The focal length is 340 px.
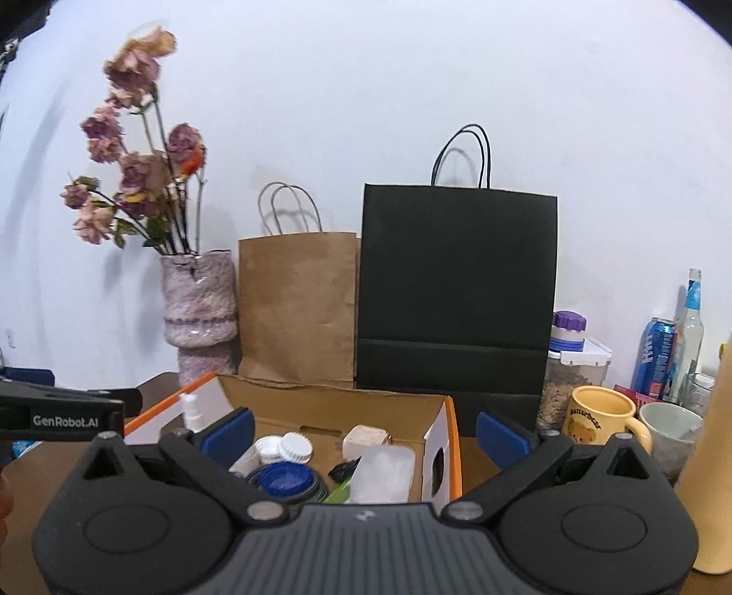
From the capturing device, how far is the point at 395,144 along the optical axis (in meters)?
0.484

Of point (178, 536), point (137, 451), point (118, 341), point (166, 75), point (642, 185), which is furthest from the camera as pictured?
point (118, 341)

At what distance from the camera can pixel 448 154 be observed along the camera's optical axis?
47.5 cm

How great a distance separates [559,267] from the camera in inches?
19.12

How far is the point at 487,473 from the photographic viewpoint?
357mm

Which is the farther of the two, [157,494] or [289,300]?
[289,300]

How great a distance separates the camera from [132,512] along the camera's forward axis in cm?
4.5

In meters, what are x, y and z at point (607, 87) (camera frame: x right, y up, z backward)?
(0.441, 0.448, -0.381)

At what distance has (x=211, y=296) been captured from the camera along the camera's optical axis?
493 millimetres

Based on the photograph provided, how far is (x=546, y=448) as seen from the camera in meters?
0.077

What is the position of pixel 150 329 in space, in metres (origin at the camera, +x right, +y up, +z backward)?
(-0.490, 0.004, -0.656)

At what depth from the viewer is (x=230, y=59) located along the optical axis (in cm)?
48.3

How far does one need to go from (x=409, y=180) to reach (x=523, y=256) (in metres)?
0.221

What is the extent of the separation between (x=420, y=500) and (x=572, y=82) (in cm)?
69.2

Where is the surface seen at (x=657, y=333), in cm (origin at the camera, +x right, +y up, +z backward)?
(50.2, -0.5, -43.0)

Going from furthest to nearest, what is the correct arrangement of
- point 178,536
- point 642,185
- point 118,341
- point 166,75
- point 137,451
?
point 118,341
point 166,75
point 642,185
point 137,451
point 178,536

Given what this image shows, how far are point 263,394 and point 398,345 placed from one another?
0.199 metres

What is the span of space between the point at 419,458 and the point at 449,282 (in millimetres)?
221

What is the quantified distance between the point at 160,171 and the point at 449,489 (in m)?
0.505

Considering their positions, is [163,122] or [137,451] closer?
[137,451]

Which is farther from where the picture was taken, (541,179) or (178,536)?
(541,179)

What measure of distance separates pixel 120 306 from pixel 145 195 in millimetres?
437

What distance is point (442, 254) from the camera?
409 mm
